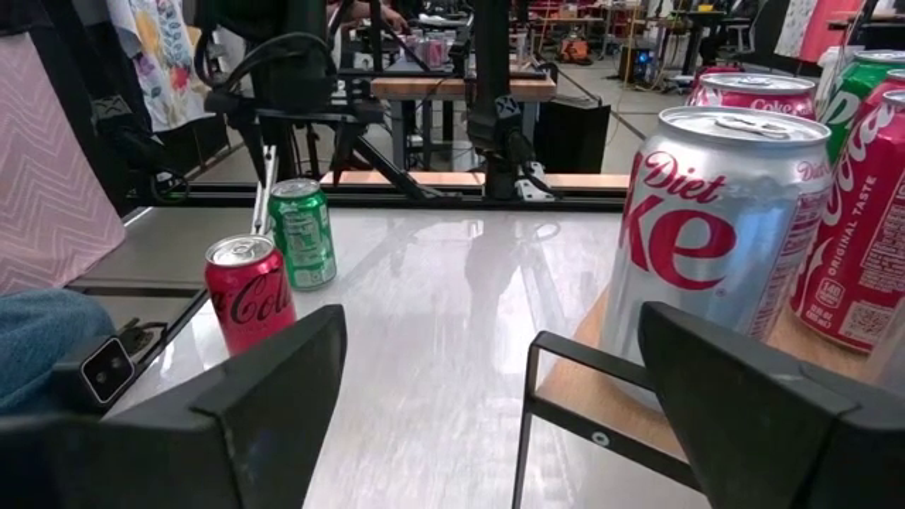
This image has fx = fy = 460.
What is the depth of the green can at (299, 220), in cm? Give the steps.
Real span ≈ 13.3 cm
Edges: (293, 180), (310, 289)
Apparent span = sqrt((310 - 293)^2 + (289 - 180)^2) = 110 px
Depth = focal length * real span / apparent span = 460 * 13.3 / 110 = 55.6 cm
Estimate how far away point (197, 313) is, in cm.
54.0
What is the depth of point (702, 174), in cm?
15.1
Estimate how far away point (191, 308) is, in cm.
54.4
